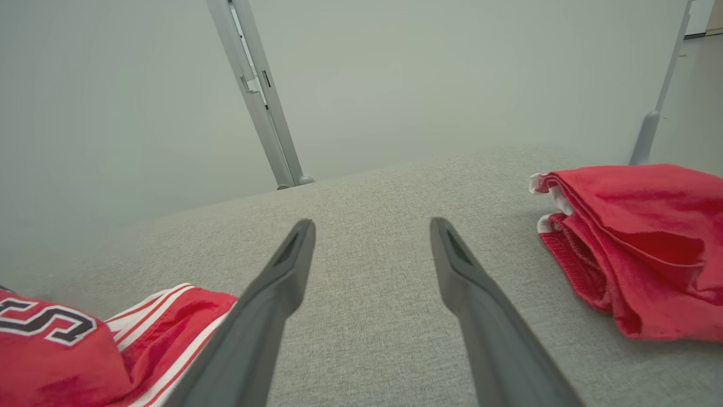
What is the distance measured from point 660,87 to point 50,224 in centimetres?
160.7

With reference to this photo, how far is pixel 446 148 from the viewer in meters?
0.739

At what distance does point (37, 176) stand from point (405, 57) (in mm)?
912

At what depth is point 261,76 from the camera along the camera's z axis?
619mm

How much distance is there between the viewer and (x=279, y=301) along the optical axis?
7.6cm

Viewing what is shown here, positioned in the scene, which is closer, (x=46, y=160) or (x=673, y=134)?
(x=46, y=160)

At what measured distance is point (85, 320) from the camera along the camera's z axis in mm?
192

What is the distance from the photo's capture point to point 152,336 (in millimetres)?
216

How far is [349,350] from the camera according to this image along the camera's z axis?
7.62 inches

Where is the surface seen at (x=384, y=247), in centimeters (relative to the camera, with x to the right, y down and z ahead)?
(2.1, 4.2, 27.1)

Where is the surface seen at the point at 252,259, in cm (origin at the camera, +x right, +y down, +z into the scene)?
(-11.0, 5.6, 28.8)

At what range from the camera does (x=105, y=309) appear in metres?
0.262

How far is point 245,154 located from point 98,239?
35.1cm

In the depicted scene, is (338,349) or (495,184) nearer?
(338,349)

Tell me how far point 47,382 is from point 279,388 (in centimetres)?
13.1

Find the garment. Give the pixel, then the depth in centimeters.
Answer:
[39,358], 16.1 centimeters

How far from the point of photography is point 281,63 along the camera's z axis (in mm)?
611

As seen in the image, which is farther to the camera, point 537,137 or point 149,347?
point 537,137
